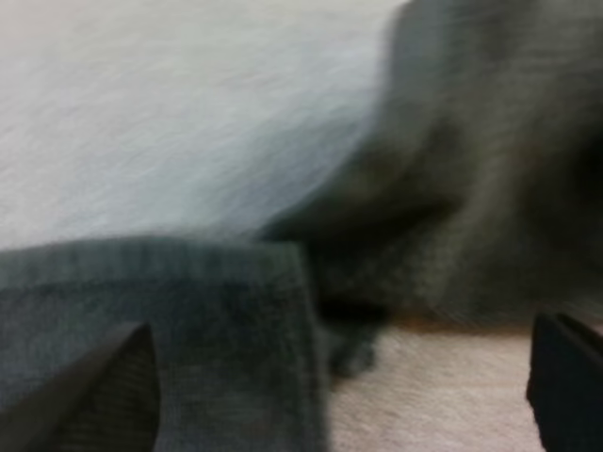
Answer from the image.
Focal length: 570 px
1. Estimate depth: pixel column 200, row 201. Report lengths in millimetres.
215 mm.
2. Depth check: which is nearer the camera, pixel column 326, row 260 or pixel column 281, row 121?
Pixel column 326, row 260.
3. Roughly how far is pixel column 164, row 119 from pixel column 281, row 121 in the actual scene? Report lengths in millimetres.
46 mm.
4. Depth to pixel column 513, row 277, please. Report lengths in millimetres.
195 mm.
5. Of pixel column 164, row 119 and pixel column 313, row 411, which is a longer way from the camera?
Pixel column 164, row 119.
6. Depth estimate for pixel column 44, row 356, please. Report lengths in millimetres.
180 mm.
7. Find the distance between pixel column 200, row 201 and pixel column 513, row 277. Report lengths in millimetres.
115 mm.
